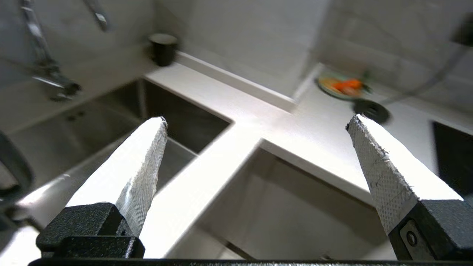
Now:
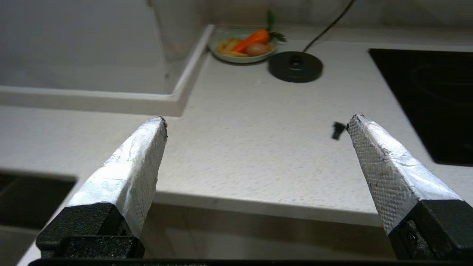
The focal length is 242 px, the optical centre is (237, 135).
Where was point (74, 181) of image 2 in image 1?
hidden
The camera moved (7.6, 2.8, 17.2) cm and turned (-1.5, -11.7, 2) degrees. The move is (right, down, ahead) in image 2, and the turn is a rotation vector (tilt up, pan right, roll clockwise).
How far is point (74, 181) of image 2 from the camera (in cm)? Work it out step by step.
In image 1: hidden, so can't triangulate
Estimated depth ≈ 39.5 cm
